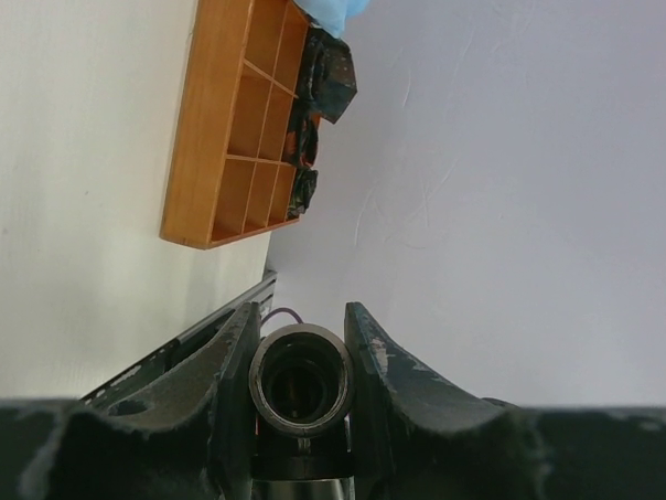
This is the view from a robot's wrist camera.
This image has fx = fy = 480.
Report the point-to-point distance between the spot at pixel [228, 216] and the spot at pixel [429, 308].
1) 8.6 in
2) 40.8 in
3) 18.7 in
3)
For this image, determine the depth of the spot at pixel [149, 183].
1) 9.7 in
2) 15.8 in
2)
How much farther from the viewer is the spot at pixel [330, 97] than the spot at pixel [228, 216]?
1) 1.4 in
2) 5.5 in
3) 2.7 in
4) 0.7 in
2)
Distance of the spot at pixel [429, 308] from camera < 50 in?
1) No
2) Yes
2)
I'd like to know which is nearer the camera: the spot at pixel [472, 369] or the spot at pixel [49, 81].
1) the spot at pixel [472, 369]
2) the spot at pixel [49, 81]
2)
